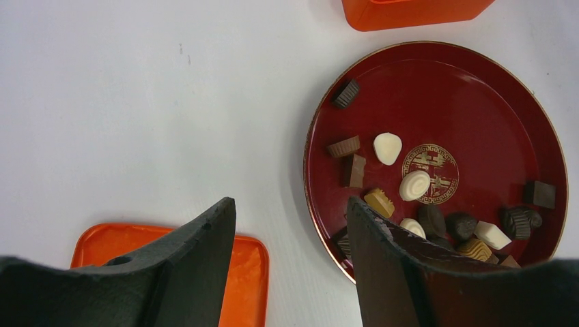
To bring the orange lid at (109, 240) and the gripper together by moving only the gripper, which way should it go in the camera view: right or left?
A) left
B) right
A
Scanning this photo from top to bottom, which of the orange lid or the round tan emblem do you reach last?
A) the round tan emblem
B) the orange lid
B
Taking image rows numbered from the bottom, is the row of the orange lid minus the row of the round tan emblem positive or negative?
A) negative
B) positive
A
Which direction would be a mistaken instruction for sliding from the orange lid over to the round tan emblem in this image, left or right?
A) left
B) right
A
